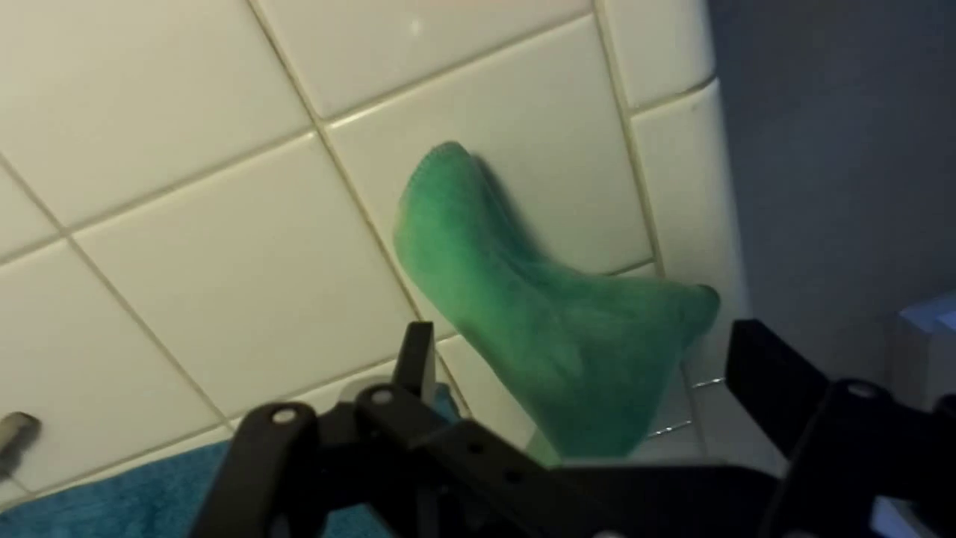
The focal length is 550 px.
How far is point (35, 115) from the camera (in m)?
0.203
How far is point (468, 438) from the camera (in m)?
0.093
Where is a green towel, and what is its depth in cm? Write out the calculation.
Position in the image: (582, 337)
Edge pixels: (394, 235), (664, 389)
Size in pixels = √((664 - 394)² + (389 - 235)²) = 311 px
Real size ≈ 10.7 cm
Distance from the camera = focal length × real size / size in pixels = 550 × 10.7 / 311 = 18.9 cm
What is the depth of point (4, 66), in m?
0.195
